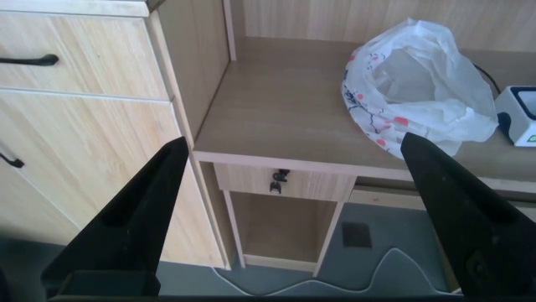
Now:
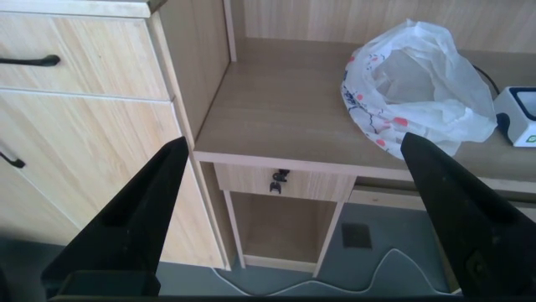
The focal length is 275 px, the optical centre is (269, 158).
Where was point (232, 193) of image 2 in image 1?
[232, 193]
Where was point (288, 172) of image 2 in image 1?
[288, 172]
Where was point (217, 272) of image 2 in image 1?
[217, 271]
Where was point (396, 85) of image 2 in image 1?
[397, 84]
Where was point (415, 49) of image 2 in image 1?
[416, 48]
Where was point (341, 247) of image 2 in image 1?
[341, 246]
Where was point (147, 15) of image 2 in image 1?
[146, 14]
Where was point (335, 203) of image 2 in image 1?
[335, 203]
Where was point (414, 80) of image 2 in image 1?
[415, 80]
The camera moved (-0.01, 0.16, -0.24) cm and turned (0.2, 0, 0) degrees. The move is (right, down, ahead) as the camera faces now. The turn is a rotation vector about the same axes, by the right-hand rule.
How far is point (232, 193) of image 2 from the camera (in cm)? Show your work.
In image 1: (232, 193)
Lens distortion: small
With the camera's turn undone = (232, 193) rotated by (-0.2, 0, 0) degrees = (232, 194)
Disparity in y = 194 - 193 = 1 px, too small to triangulate
Depth by eye ≈ 65.8 cm
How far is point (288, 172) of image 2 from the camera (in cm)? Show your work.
In image 1: (288, 172)
Lens distortion: small
With the camera's turn undone = (288, 172) rotated by (-0.2, 0, 0) degrees = (288, 173)
Disparity in y = 173 - 172 = 1 px, too small to triangulate
Depth by eye ≈ 51.7 cm
